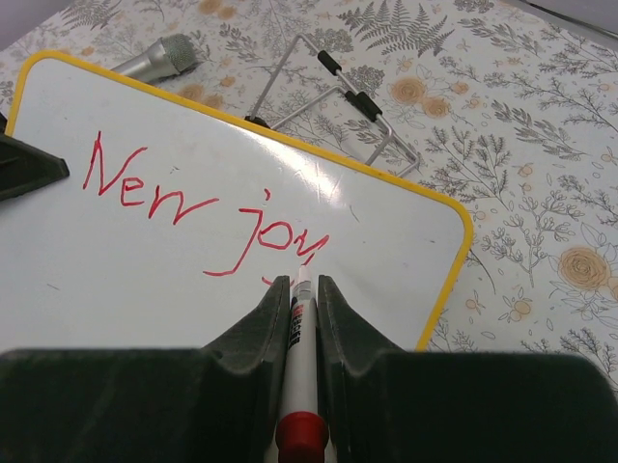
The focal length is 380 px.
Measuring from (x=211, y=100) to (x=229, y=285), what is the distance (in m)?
0.323

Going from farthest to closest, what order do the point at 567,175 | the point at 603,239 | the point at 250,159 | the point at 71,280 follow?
the point at 567,175, the point at 603,239, the point at 71,280, the point at 250,159

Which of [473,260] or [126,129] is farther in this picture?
[473,260]

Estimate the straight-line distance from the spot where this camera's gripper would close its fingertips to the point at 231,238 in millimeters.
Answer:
132

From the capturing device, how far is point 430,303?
0.844ft

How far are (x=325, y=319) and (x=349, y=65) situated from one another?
1.475ft

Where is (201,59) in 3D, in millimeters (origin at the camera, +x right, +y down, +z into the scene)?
(-155, -253, 540)

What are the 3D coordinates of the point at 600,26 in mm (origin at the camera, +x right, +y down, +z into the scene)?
(338, -244, 438)

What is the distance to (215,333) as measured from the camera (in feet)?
0.904

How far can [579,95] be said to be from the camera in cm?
39.9

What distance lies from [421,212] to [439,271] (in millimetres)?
42

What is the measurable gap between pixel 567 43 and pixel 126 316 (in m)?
0.536

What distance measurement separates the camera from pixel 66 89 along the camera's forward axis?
274 millimetres

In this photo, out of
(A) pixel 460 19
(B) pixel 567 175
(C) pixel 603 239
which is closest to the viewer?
(C) pixel 603 239

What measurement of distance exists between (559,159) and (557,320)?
16.4cm

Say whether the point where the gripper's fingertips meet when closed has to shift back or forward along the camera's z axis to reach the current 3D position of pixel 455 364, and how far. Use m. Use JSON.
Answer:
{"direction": "back", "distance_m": 0.115}

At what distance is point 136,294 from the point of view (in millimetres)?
281

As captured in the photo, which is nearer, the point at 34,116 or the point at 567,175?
the point at 34,116

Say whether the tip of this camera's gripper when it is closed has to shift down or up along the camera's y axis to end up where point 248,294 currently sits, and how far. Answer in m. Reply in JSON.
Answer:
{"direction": "down", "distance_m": 0.023}

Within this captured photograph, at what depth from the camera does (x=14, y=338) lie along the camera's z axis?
295mm

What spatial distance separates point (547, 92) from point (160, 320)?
1.473ft

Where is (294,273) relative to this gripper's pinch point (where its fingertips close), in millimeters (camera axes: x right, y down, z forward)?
(-9, 7, 117)

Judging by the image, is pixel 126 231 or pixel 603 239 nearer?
pixel 126 231

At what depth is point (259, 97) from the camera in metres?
0.473

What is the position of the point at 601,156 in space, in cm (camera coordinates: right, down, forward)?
(28.7, -7.8, 36.8)

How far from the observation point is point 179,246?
0.898 feet

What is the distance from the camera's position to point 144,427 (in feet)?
0.099
